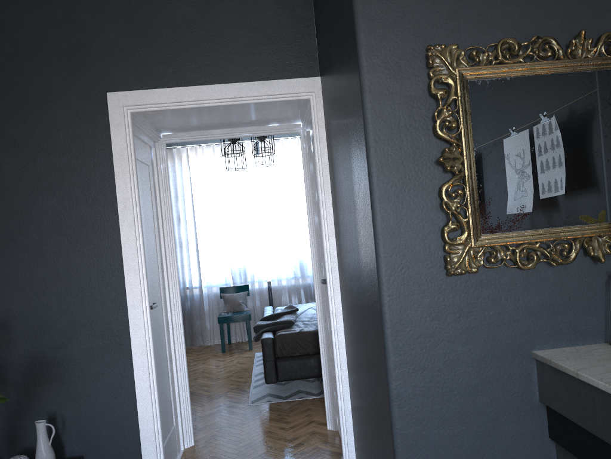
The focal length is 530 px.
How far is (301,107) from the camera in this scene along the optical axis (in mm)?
3337

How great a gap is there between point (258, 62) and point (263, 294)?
4854 millimetres

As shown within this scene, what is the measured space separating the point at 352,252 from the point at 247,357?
4429 millimetres

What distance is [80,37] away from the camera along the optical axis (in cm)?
281

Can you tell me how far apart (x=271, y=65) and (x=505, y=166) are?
5.12ft

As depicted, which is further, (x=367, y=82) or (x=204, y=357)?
(x=204, y=357)

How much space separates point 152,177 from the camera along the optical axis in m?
3.59

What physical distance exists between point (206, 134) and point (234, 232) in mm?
3712

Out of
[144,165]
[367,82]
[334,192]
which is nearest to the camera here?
[367,82]

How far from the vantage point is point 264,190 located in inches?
292

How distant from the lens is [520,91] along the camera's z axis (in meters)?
1.78

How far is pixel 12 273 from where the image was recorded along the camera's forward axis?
9.18ft

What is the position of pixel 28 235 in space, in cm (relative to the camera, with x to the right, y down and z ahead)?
(-147, -1, 280)

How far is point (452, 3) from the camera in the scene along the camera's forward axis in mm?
1787

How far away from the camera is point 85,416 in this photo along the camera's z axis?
9.28 ft

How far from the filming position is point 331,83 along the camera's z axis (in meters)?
2.47

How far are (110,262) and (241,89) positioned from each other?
3.81 feet

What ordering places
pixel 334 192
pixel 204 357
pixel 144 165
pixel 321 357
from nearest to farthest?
pixel 334 192 < pixel 144 165 < pixel 321 357 < pixel 204 357

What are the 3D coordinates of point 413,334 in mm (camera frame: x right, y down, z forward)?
(365, 327, 1785)

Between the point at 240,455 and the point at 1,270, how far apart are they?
189 cm

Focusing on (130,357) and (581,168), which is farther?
(130,357)

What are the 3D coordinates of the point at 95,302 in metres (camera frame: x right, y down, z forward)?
(-1.12, 0.34, 2.83)

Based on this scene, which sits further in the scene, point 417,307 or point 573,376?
point 417,307
